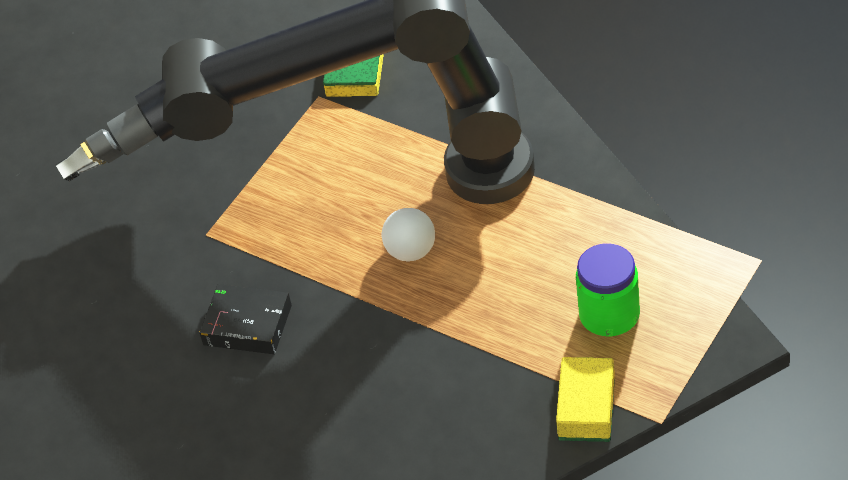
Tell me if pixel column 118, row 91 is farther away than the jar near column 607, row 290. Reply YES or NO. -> YES
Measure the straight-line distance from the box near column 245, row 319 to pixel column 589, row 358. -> I'd say 0.43m.
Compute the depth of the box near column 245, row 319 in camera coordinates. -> Maybe 2.52m.
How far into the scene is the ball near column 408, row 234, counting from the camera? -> Depth: 2.53m.
